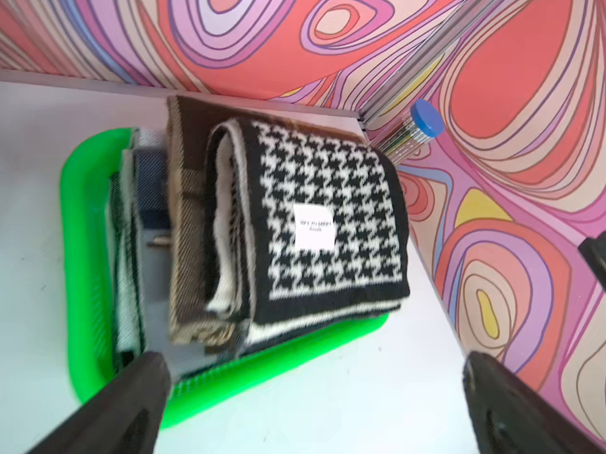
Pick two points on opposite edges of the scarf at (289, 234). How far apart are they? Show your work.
Real size ≈ 21.3 cm
Edges: (205, 236), (407, 233)
Apparent size = √((407 − 205)² + (236 − 233)²) = 202 px
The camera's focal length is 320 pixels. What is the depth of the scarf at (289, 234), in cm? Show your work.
Distance = focal length × real size ÷ apparent size = 320 × 21.3 ÷ 202 = 33.7 cm
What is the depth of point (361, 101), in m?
0.823
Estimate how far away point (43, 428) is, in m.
0.275
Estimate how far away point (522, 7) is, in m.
0.582
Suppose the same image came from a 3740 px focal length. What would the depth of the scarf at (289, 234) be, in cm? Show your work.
Distance = focal length × real size ÷ apparent size = 3740 × 21.3 ÷ 202 = 394.4 cm
